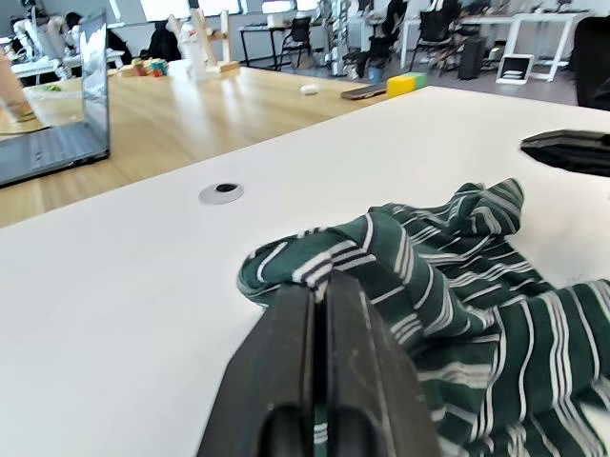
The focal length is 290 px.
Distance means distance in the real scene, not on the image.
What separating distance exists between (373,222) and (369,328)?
55mm

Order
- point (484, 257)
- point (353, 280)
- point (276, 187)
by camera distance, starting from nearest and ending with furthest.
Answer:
1. point (353, 280)
2. point (484, 257)
3. point (276, 187)

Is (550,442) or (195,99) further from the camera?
(195,99)

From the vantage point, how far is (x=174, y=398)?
179 mm

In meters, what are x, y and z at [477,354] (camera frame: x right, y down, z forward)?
(0.097, 0.062, 0.170)

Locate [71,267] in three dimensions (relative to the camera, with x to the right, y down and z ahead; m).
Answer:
(-0.227, 0.017, 0.273)

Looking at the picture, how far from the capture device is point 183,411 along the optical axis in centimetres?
17.3

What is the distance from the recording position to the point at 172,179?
0.392 metres

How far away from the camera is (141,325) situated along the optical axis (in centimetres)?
22.0

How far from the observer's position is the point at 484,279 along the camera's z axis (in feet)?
0.734

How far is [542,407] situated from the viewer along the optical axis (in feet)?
0.498

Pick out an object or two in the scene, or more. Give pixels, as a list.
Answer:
- T-shirt (449, 287)

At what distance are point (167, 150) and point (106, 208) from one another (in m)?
0.190

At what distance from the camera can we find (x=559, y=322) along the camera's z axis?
176 mm

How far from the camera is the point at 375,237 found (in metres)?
0.108

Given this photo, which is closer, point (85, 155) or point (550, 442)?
point (550, 442)

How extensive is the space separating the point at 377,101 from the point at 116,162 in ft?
1.820

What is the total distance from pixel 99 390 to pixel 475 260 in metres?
0.288
